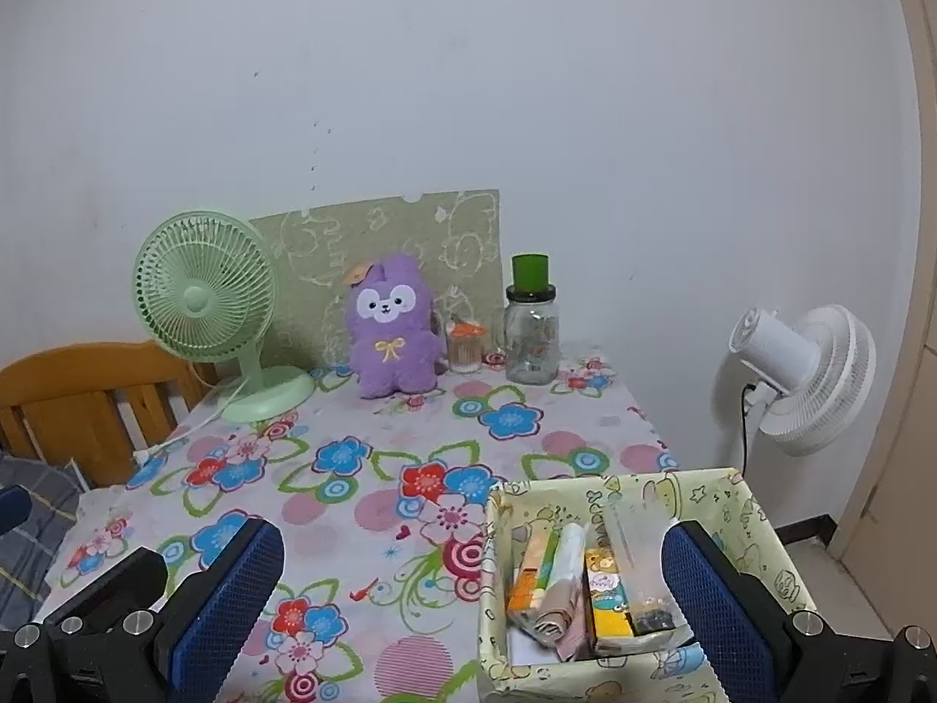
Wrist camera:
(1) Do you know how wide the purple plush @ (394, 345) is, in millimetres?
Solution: 126 mm.
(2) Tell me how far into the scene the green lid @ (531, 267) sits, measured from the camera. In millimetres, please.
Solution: 618 mm.
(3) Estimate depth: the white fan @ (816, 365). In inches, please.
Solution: 24.5 in.
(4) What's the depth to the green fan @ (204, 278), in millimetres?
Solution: 504 mm.
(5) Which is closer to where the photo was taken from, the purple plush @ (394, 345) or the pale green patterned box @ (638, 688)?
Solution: The pale green patterned box.
